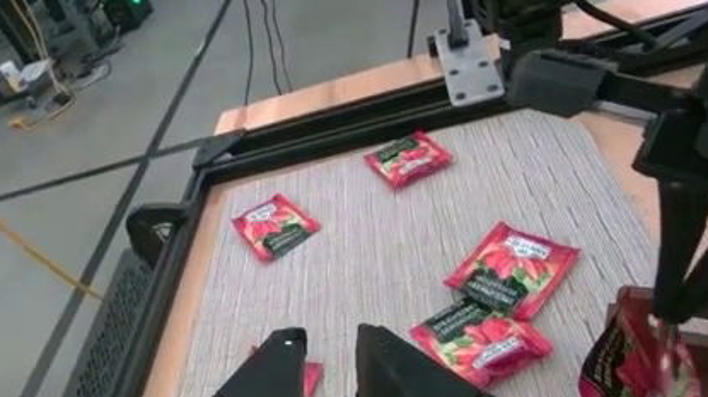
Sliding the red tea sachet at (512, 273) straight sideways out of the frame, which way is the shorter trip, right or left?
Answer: Right.
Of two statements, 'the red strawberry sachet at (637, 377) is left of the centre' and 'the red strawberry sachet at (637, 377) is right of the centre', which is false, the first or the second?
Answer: The first.
